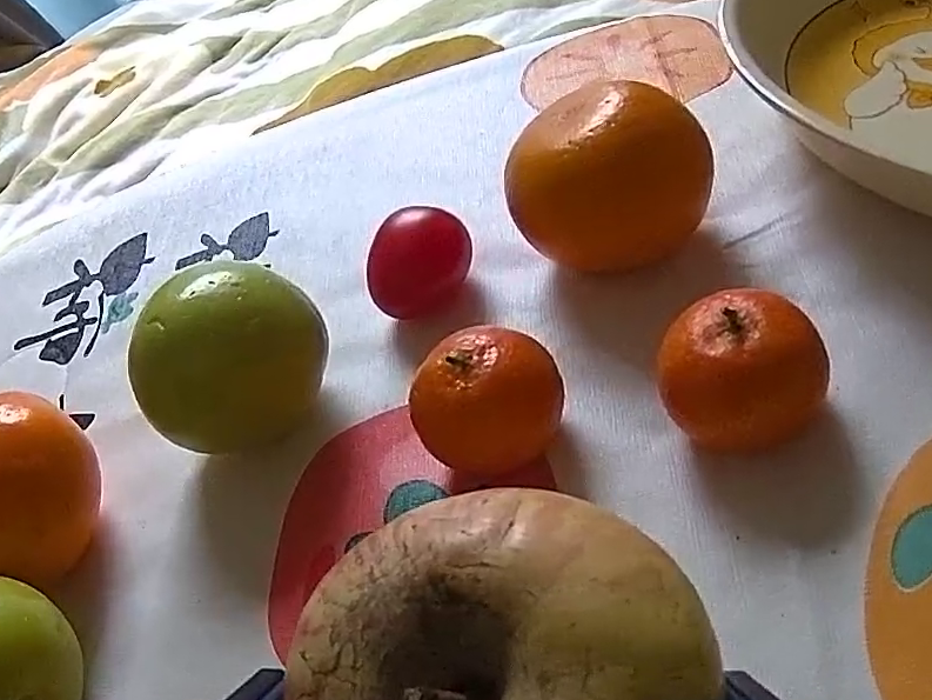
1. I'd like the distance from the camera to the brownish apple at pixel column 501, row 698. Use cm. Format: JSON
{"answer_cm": 11.1}
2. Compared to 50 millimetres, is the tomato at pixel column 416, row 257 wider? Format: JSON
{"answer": false}
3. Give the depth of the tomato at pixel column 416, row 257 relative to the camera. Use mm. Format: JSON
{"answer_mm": 247}
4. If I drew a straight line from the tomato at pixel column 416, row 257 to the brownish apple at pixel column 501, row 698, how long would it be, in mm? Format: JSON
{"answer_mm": 165}
